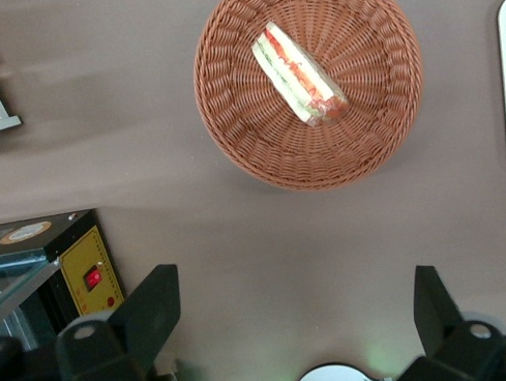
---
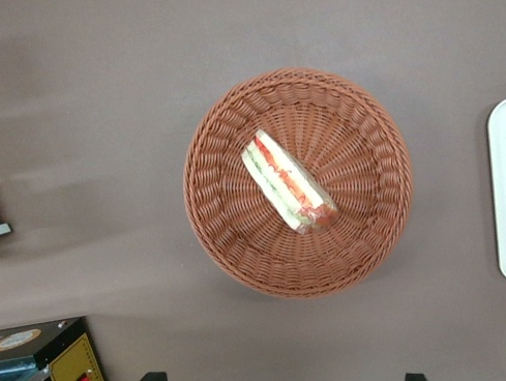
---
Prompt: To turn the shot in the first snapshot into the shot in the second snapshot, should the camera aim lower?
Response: no

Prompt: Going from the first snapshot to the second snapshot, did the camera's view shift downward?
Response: no

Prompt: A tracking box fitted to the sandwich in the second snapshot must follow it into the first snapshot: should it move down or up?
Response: up

